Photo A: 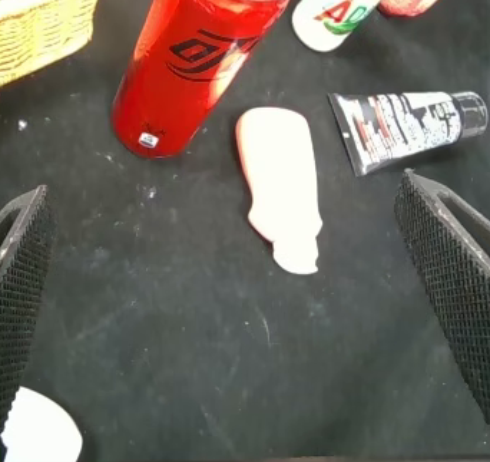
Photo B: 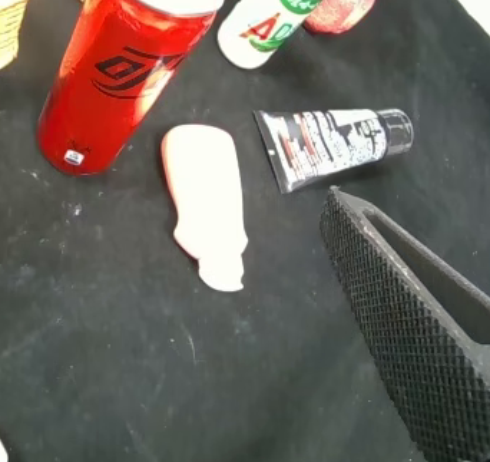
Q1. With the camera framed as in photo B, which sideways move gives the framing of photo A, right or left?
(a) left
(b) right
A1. (a) left

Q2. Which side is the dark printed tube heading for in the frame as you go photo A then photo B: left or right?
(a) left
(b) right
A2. (a) left

